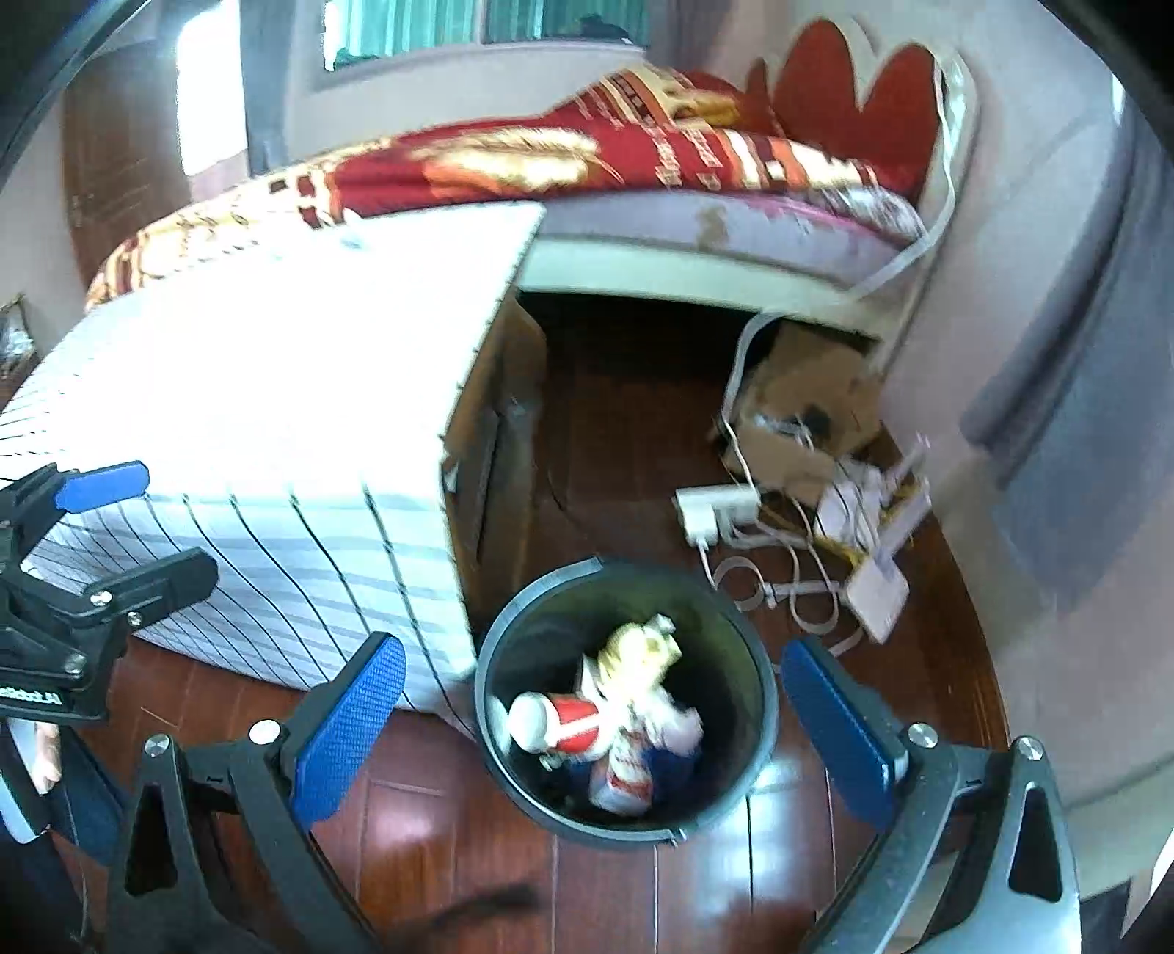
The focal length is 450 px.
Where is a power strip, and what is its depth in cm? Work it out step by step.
Location: (716, 507)
Opposite edges: (716, 485), (721, 541)
Size in pixels = √((721 − 716)² + (541 − 485)²) = 56 px
Actual size ≈ 9.1 cm
Depth = focal length × actual size ÷ size in pixels = 450 × 9.1 ÷ 56 = 73.1 cm
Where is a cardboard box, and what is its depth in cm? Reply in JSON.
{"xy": [808, 419], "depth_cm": 86.5}
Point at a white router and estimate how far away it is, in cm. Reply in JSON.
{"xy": [877, 588], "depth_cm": 61.8}
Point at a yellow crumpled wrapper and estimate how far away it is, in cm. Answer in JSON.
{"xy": [635, 650], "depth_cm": 42.4}
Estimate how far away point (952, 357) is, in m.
0.600
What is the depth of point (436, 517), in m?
0.215
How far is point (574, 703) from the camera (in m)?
0.398
